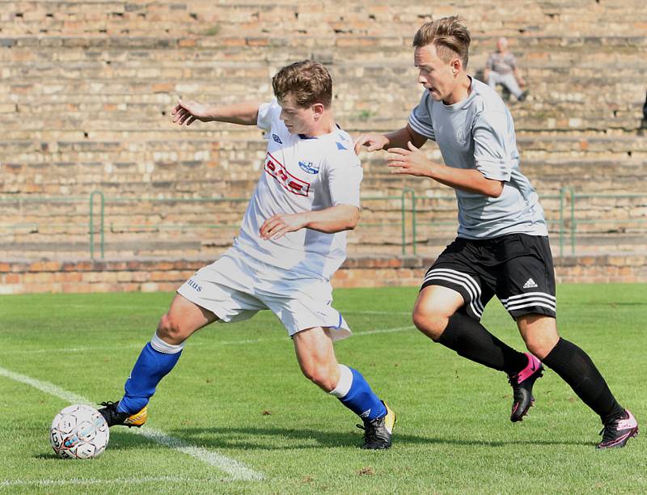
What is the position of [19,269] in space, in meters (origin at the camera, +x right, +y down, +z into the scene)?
(-5.51, 0.40, 45.12)

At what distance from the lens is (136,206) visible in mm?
53187

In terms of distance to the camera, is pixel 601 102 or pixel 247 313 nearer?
pixel 247 313

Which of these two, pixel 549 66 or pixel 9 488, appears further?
pixel 549 66

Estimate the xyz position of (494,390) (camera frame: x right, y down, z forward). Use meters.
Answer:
(1.33, 1.11, 19.42)

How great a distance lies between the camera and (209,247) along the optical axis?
52375mm

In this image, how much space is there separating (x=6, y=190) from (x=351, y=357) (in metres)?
31.2

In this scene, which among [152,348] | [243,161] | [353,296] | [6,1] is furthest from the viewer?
[6,1]

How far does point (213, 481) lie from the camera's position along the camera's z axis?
39.3ft

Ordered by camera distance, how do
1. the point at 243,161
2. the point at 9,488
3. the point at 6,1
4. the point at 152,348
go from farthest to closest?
the point at 6,1
the point at 243,161
the point at 152,348
the point at 9,488

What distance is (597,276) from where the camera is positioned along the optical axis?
47.7m

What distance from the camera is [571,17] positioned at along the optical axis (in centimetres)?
7069

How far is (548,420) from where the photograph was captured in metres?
16.2

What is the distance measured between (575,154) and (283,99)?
4566 centimetres

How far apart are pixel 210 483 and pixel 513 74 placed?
48.5m

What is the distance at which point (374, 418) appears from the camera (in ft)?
46.0

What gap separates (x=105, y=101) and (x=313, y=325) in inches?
1834

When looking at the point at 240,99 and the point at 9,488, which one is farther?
the point at 240,99

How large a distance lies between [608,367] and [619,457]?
886 cm

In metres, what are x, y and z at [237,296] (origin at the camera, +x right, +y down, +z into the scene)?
(-0.48, 0.27, 13.82)

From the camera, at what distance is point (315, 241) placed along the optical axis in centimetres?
1386

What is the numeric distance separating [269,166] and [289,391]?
5955 mm

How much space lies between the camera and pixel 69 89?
60.2 meters
